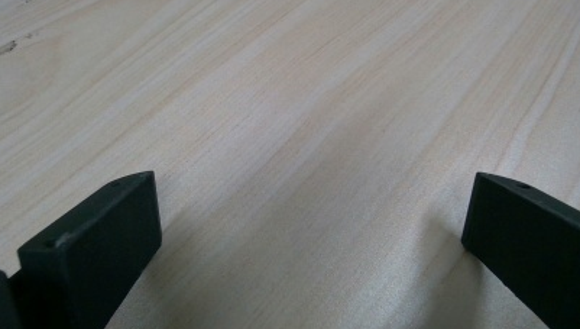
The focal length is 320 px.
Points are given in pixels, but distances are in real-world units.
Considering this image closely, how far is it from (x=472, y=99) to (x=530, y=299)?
0.263 feet

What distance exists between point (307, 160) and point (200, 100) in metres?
0.049

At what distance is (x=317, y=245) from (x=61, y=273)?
0.066 metres

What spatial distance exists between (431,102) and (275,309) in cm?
9.4

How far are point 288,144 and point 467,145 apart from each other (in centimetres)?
6.5

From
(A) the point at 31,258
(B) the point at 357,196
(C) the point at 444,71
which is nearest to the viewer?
(A) the point at 31,258

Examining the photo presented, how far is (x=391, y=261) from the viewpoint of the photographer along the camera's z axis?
0.316 feet

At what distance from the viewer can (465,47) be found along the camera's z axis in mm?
136

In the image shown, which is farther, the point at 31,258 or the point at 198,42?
the point at 198,42

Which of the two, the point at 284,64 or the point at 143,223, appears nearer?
the point at 143,223

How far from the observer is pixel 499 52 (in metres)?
0.135

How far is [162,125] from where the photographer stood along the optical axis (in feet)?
0.383

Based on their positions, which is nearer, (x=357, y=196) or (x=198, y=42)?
(x=357, y=196)

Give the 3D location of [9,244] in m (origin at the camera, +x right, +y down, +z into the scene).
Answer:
(-0.089, 0.025, 0.097)

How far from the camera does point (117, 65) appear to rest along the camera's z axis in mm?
129

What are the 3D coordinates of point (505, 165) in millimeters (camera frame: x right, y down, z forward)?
(76, 0, 111)

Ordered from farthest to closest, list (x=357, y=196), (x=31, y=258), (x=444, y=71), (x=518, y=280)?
(x=444, y=71) > (x=357, y=196) > (x=518, y=280) > (x=31, y=258)

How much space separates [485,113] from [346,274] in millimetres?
82

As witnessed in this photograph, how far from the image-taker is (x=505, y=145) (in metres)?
0.115

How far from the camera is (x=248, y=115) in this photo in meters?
0.119

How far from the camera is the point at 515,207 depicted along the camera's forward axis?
0.231ft

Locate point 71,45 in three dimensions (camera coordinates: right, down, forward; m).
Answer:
(-0.096, -0.052, 0.134)

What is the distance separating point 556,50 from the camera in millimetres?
136
